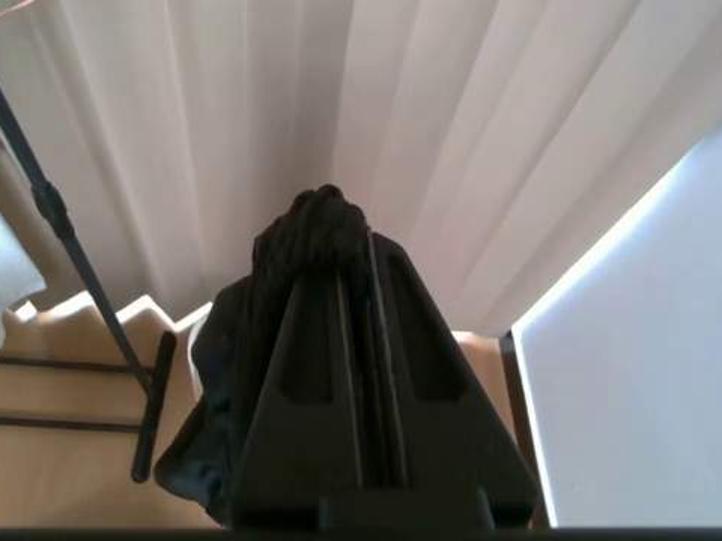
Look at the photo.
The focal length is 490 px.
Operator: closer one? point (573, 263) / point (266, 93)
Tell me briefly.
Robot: Point (266, 93) is in front.
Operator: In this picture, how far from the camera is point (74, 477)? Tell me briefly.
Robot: 116.2 centimetres.
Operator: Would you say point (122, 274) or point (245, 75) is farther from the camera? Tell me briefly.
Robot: Point (122, 274), by depth.
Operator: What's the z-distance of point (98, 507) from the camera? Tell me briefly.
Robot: About 113.8 centimetres from the camera.
